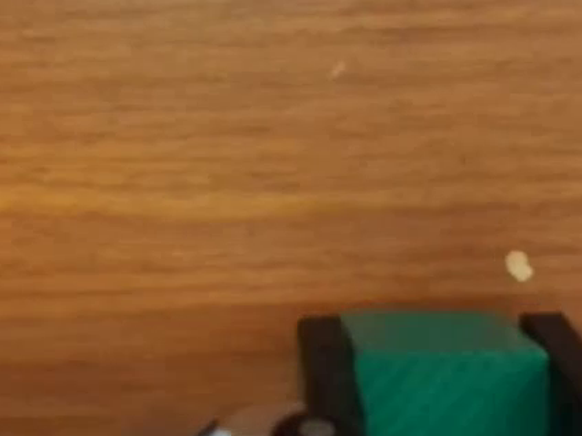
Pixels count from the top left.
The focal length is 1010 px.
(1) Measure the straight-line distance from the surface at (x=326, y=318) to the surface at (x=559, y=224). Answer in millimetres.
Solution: 47mm
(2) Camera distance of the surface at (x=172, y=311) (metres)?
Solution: 0.193m
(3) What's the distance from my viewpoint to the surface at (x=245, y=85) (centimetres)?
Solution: 18.6cm
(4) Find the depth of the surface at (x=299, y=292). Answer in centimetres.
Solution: 19.1cm
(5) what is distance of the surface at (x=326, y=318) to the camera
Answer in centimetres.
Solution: 17.6cm
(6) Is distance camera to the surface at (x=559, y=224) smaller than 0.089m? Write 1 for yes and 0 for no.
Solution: 0
